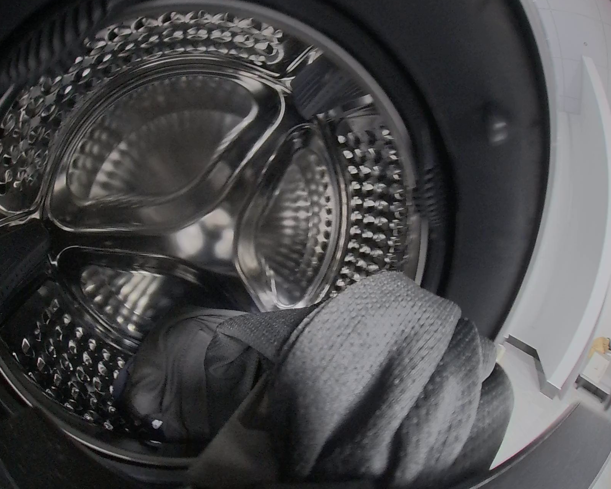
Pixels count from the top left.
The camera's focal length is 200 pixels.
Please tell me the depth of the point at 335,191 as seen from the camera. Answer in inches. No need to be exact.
Roughly 15 in from the viewpoint.
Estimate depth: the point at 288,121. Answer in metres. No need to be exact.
The depth is 0.28 m.
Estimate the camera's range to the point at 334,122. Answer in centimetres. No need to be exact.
Estimated at 28 cm.
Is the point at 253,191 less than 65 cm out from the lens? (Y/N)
Y
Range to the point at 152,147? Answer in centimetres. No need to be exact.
The camera is 20 cm from the point at 152,147.
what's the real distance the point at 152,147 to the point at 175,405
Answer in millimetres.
I'd say 288 mm.
